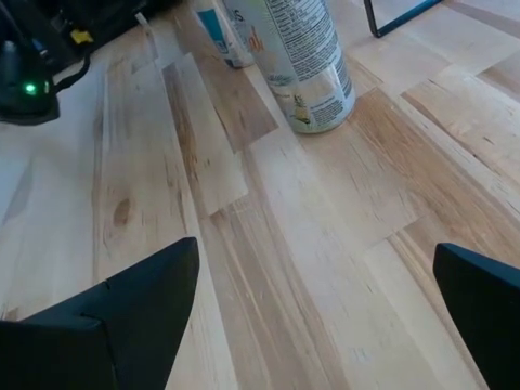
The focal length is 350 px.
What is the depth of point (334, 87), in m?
0.240
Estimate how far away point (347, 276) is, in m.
0.191
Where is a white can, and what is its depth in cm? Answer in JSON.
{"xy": [301, 54], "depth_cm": 21.6}
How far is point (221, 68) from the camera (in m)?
0.392
